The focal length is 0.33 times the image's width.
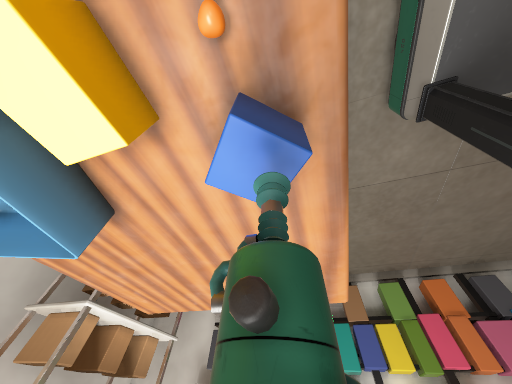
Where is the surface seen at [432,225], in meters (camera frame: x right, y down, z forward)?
(1.460, 0.277, 1.538)

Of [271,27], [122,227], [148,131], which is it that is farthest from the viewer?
[122,227]

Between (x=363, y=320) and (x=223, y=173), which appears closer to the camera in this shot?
(x=223, y=173)

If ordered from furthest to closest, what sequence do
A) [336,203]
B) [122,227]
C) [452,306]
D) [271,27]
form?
[452,306] > [122,227] > [336,203] > [271,27]

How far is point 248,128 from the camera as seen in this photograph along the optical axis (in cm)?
13.3

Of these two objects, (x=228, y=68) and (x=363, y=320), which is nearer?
(x=228, y=68)

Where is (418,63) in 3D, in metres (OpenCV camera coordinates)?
(0.587, -0.464, 0.671)

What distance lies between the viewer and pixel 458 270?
188.1 centimetres

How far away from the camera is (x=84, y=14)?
135mm

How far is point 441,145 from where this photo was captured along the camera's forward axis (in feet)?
3.544

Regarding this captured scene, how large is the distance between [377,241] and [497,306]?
983mm

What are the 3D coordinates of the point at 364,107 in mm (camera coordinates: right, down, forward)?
(563, -439, 965)

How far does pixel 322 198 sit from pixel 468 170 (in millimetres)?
1569

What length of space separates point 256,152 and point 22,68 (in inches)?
6.09

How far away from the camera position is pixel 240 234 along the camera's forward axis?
0.319 metres

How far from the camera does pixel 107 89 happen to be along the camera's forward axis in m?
0.140

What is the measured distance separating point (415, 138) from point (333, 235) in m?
1.148

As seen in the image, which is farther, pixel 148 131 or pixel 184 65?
pixel 148 131

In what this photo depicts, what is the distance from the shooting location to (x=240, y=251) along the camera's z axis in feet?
0.240

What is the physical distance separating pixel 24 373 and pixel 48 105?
2507mm

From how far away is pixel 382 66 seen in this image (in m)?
0.847

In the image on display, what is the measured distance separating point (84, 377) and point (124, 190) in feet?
8.769

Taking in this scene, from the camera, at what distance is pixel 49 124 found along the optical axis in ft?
0.454
